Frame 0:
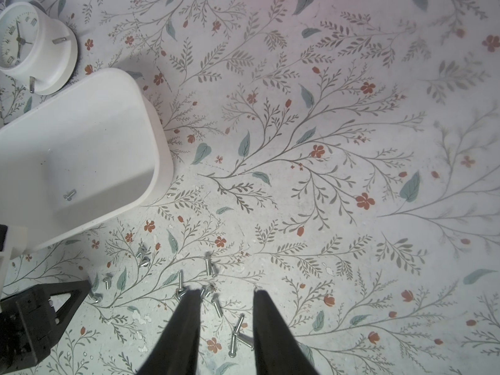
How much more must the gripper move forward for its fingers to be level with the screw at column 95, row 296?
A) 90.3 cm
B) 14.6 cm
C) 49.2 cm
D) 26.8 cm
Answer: B) 14.6 cm
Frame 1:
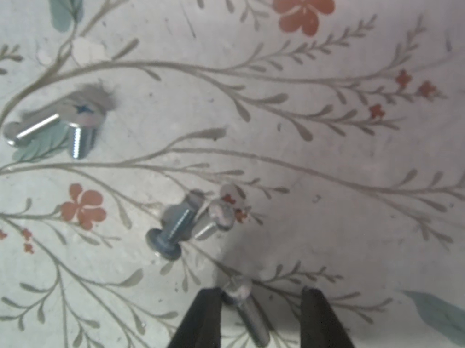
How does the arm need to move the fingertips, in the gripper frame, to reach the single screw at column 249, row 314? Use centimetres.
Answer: 0.4 cm to the left / 0.7 cm down / 0.3 cm forward
